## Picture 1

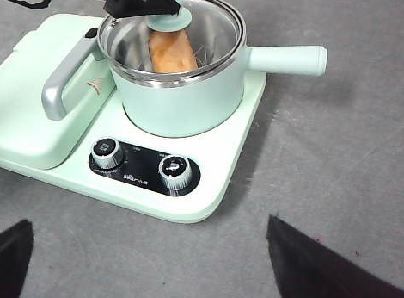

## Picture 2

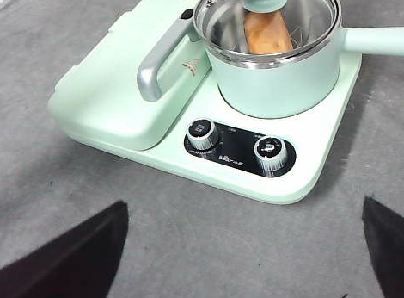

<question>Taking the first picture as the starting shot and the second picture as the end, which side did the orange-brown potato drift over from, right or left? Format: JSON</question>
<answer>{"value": "left"}</answer>
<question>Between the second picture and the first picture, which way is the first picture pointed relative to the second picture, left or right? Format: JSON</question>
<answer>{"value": "right"}</answer>
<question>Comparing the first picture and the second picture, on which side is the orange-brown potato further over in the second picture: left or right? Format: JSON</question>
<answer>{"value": "right"}</answer>
